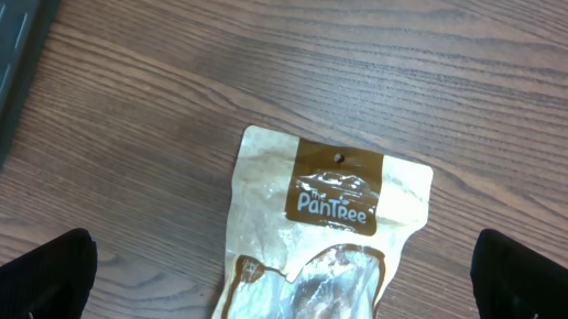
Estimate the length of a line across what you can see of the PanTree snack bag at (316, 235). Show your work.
Real size ~ 13.9 cm
Endpoints: (228, 222), (402, 248)
Apparent size = sqrt((402 - 228)**2 + (248 - 222)**2) = 176 px
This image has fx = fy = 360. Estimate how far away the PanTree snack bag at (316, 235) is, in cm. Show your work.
Distance from the camera = focal length * real size / apparent size = 360 * 13.9 / 176 = 28.4 cm
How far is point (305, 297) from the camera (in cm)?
27.2
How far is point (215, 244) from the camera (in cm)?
29.1
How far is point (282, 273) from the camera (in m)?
0.273
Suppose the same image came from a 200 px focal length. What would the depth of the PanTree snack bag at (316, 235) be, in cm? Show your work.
Distance from the camera = focal length * real size / apparent size = 200 * 13.9 / 176 = 15.8 cm
